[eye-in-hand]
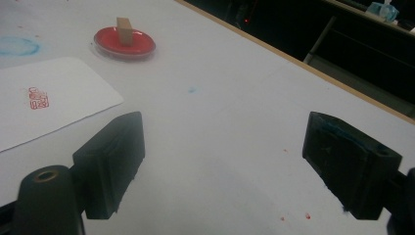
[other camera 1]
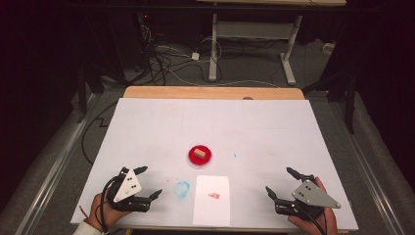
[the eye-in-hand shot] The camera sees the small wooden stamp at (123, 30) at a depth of 26.5 centimetres.
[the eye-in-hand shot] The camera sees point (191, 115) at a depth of 23.5 centimetres.
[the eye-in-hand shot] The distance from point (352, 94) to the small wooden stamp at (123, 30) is 42.9 centimetres.
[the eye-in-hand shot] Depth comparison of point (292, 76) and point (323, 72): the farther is point (323, 72).
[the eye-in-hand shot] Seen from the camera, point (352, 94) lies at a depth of 42.1 centimetres.
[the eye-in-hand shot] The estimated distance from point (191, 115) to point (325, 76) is 38.8 centimetres.
